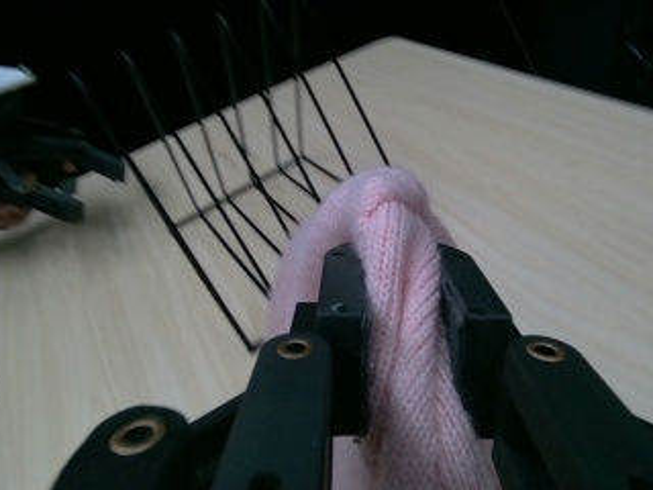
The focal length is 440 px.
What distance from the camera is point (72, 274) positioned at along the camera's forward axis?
1.415 ft

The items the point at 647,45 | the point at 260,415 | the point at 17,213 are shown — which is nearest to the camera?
the point at 260,415

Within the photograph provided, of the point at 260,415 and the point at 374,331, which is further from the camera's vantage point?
the point at 374,331

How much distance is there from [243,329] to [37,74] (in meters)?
1.008

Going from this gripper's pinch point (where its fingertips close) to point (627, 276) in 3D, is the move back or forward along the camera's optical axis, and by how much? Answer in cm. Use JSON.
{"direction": "forward", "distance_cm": 16.3}

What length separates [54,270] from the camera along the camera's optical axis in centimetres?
44.5

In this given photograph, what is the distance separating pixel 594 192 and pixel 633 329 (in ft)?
0.420

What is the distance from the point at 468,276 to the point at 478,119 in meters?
0.404

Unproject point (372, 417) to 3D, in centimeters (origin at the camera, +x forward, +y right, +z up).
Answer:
(8.3, 0.9, -3.2)

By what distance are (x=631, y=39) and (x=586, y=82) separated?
0.647 feet

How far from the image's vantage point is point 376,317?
0.281ft

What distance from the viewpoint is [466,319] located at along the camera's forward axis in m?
0.076

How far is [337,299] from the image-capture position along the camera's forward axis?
81mm

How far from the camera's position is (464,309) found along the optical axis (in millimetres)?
78

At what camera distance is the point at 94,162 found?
0.445m

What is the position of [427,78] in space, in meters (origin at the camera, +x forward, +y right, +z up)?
(0.540, 0.125, 0.205)

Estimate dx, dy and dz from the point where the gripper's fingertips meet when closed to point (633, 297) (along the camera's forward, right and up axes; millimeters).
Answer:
(152, 176, -24)

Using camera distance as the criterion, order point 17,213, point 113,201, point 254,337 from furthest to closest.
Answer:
point 113,201 → point 17,213 → point 254,337

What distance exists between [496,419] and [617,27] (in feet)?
4.534

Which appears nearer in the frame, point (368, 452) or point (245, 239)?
point (368, 452)

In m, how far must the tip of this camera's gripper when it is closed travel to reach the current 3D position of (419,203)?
0.021

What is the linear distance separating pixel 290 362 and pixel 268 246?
320 mm

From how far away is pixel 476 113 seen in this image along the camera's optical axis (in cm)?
45.7

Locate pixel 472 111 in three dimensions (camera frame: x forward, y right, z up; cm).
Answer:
(46.1, 15.5, 14.2)

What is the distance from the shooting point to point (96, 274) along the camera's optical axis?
421 millimetres

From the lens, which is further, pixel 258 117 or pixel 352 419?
pixel 258 117

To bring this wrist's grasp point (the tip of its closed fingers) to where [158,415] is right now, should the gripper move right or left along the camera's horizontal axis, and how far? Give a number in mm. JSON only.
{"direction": "left", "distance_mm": 37}
